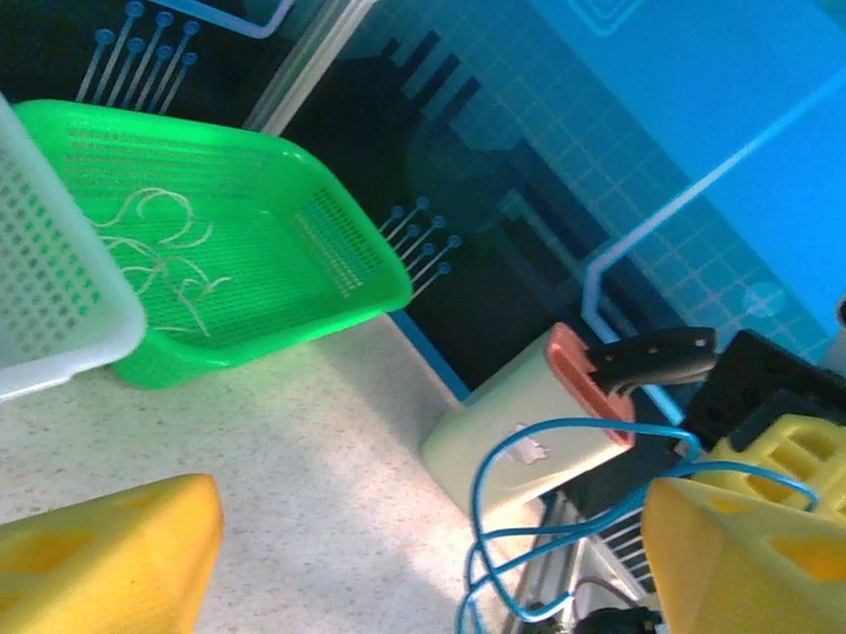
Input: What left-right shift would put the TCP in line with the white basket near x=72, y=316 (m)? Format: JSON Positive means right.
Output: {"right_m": -0.239}
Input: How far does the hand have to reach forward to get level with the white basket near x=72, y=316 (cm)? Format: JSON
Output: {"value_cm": 23.0}
